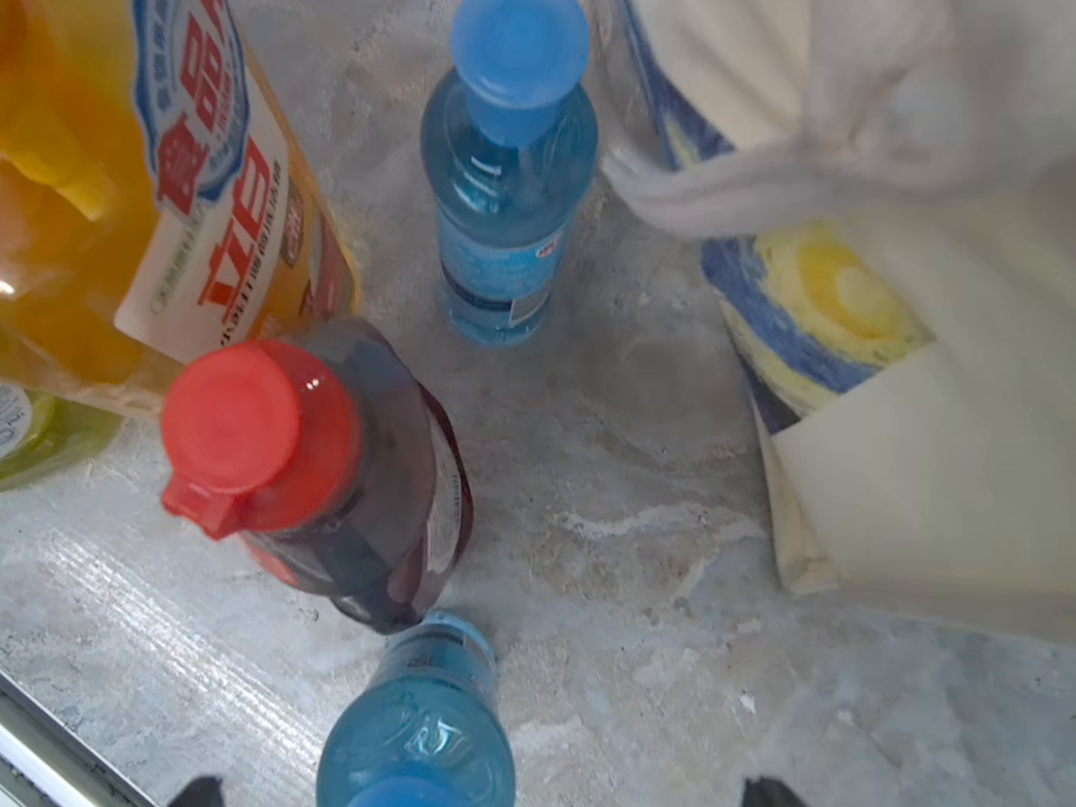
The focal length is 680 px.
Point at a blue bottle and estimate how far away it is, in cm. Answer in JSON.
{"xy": [414, 748], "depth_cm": 15.6}
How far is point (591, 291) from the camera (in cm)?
32.2
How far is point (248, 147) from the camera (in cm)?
16.1
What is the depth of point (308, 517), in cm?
11.5
